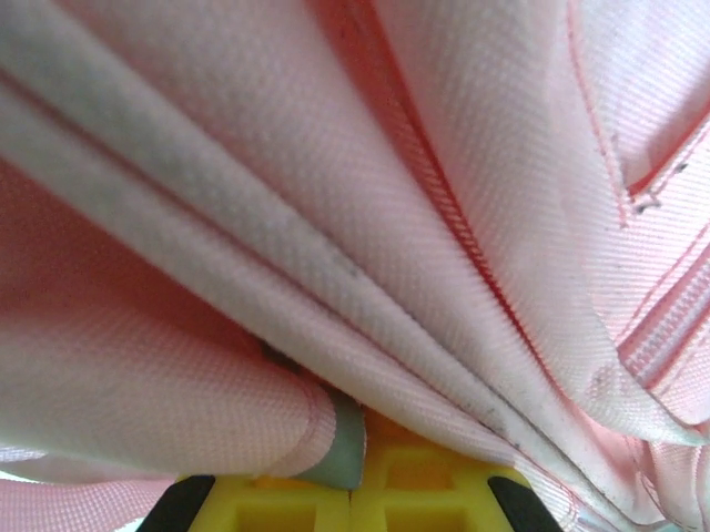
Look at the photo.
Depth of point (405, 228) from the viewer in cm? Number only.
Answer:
6.1
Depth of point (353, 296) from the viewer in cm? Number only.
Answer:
6.0
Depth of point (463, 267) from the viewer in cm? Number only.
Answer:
6.9
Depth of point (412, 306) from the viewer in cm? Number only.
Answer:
6.5
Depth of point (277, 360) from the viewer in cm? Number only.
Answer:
6.5
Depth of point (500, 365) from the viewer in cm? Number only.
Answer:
7.2
